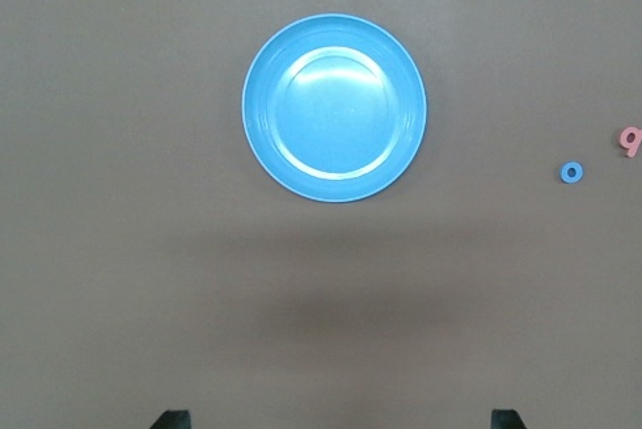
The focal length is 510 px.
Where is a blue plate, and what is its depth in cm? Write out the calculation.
Location: (334, 95)
Endpoints: (334, 15), (334, 201)
Span in the image = 201 − 15 = 186 px
True span ≈ 19.6 cm
Depth = focal length × true span ÷ span in the image = 510 × 19.6 ÷ 186 = 53.7 cm
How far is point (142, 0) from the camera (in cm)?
53.5
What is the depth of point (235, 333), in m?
0.621
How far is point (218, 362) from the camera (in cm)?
62.9
